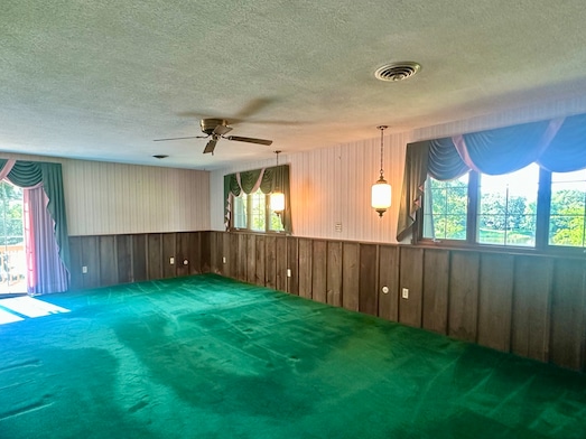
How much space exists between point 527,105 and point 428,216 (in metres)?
1.53

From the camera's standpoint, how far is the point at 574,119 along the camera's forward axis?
3.29 m

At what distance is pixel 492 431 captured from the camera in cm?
233

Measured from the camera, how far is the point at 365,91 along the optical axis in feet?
9.86

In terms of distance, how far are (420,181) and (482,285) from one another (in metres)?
1.38

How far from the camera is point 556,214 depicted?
11.5ft

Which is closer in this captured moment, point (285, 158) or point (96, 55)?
point (96, 55)

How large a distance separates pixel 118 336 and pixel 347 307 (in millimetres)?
3198

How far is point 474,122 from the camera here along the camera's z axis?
3.93 m

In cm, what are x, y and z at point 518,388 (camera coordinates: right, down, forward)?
(190, 143, 294)

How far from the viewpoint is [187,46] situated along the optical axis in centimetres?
213

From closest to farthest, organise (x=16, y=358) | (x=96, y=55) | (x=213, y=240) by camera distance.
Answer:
(x=96, y=55)
(x=16, y=358)
(x=213, y=240)

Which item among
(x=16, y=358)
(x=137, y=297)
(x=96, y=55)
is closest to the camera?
(x=96, y=55)

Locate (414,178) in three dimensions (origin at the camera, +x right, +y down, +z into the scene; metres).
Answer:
(1.51, -0.51, 4.39)

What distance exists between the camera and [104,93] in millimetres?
2926

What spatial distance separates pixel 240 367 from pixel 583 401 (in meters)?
2.82

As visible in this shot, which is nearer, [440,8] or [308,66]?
[440,8]

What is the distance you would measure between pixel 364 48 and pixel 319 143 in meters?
3.08

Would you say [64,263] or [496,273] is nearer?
[496,273]

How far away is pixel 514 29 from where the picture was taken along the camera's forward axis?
6.65 feet

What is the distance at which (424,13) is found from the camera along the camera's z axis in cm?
184

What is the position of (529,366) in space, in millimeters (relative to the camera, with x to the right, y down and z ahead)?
(2286, 1435, 3374)

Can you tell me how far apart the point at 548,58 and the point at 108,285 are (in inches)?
292
